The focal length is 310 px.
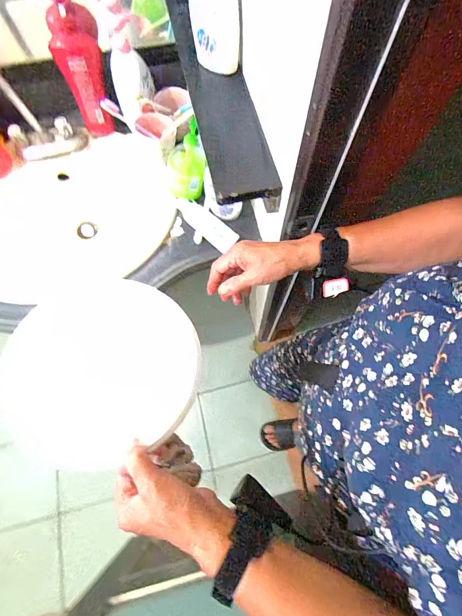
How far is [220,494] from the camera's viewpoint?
123.1 cm

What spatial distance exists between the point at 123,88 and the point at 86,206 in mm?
315

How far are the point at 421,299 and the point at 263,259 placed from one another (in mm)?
201

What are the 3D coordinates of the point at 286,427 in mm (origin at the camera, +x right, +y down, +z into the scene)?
(245, 490, 1295)

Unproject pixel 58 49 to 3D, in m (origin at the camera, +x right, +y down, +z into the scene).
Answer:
(-0.336, -0.519, 0.635)

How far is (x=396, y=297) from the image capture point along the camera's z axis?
0.28m

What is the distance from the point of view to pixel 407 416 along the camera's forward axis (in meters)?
0.22

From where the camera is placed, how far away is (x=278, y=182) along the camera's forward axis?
1.498ft

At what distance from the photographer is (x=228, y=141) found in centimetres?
48.9

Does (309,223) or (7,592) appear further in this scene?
(7,592)

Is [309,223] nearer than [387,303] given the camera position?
No

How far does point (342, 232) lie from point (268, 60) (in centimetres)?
29.6

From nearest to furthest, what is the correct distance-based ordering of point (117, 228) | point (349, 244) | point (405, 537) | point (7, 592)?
point (405, 537) → point (349, 244) → point (117, 228) → point (7, 592)

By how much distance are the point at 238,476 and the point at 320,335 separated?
882mm

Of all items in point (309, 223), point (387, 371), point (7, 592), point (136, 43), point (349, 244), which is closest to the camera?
point (387, 371)

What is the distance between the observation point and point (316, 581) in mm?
291

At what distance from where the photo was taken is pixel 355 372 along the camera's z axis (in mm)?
304

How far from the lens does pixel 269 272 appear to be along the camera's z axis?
0.41m

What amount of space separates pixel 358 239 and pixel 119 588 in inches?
39.63

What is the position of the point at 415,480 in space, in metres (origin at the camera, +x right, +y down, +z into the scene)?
(0.128, 0.118, 0.209)

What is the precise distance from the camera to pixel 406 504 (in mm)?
212

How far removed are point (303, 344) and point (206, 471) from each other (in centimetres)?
89.7
